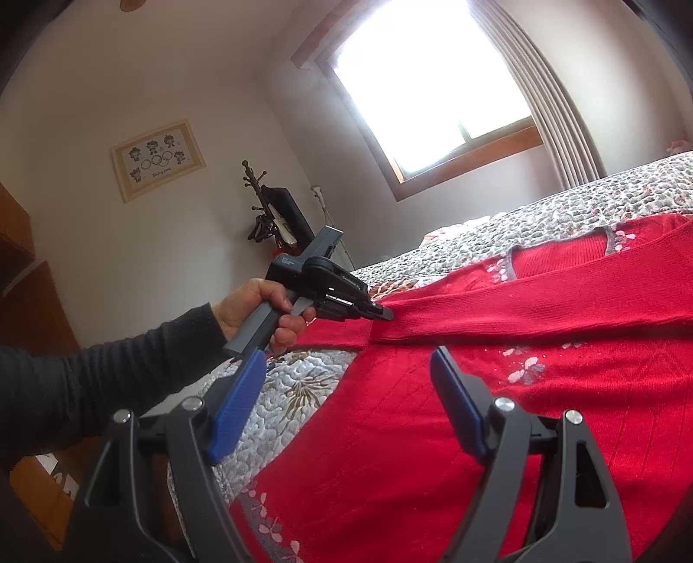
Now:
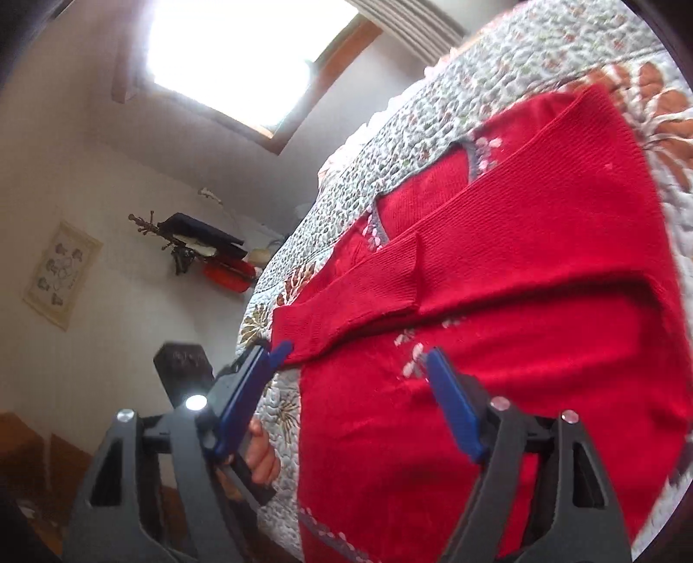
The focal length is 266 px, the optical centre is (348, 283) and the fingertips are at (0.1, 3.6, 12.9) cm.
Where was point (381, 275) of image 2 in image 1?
[501, 301]
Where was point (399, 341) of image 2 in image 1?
[508, 353]
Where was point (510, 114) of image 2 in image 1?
[645, 221]
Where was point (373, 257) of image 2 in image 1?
[495, 287]
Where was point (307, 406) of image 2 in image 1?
[342, 390]
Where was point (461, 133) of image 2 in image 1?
[604, 224]
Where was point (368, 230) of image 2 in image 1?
[495, 269]
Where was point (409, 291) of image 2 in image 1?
[532, 315]
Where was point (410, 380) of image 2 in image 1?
[516, 385]
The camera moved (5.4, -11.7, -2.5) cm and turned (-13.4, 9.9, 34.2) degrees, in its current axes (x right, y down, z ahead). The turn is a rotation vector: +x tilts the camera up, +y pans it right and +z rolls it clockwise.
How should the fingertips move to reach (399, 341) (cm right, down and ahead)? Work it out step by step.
In image 1: (508, 353)
Lens distortion: significant, but it mostly cancels in the depth
Without the rotation = (508, 353) rotated by (13.4, -9.9, -34.2) degrees = (447, 209)
Disparity in y = 209 − 341 = -132 px
Pixels from centre = 209 − 283 = -74 px
Depth = (focal length × move down − pixels from centre × move ahead) ÷ disparity = (266 × (-11.7) − (-74) × (-2.5)) ÷ (-132) = (-3112.2 − 185) ÷ (-132) = -3297.2 ÷ (-132) = 25.0 cm
Right of the camera ≈ 4.9 cm
Down from the camera ≈ 5.6 cm
From the fingertips = (right, down, depth) − fingertips = (4.9, 5.6, 25.0) − (0.1, 3.6, 12.9) = (4.8, 2.0, 12.1) cm
Between the fingers? no
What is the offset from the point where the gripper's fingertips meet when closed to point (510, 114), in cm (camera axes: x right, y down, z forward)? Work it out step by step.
In image 1: (645, 221)
Lens distortion: too large to triangulate
Estimated depth ≈ 17.4 cm
Right of the camera ≈ 14.9 cm
Down from the camera ≈ -15.6 cm
From the fingertips = (right, down, depth) − fingertips = (14.9, -15.6, 17.4) − (0.1, 3.6, 12.9) = (14.8, -19.2, 4.5) cm
Between the fingers? no
